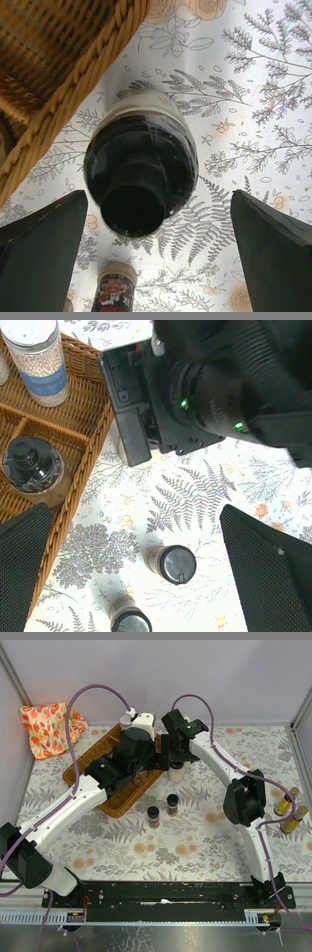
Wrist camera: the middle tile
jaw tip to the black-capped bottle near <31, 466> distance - 7.0 in.
